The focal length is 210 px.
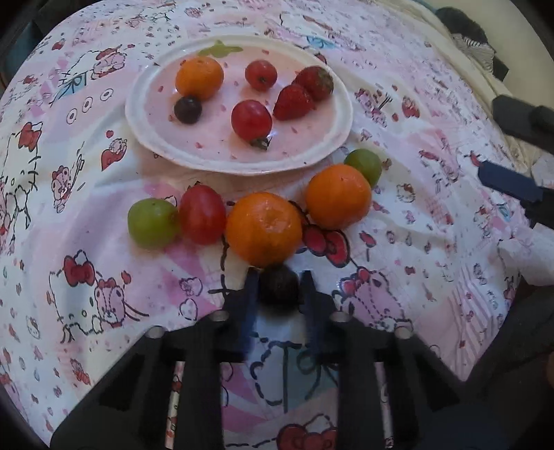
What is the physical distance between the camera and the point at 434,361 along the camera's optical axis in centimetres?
4.5

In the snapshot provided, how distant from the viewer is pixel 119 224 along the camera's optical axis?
10.8 centimetres

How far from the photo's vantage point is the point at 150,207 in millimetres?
98

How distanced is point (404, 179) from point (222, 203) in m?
0.149

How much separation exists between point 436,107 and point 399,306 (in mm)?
289

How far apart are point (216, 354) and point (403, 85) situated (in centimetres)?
33.6

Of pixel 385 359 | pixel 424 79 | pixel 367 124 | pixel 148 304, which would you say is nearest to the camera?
pixel 385 359

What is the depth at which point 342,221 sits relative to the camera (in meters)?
0.126

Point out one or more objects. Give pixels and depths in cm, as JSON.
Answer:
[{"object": "dark grape", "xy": [279, 286], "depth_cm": 10.2}, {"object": "orange", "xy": [264, 227], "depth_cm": 10.6}, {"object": "bedsheet", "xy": [432, 242], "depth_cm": 14.7}]

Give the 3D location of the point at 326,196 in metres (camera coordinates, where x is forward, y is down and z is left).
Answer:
(0.122, -0.015, -0.028)

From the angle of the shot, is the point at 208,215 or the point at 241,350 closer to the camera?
the point at 241,350

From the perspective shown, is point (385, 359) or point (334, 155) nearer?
point (385, 359)

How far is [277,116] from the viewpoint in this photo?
6.66 inches

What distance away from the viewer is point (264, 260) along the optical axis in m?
0.109

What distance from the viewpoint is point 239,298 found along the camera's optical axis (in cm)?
9.1

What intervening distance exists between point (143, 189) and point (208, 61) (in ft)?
0.393

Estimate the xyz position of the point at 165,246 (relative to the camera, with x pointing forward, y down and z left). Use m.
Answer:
(0.113, 0.015, 0.067)

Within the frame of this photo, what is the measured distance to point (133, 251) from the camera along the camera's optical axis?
0.106 metres
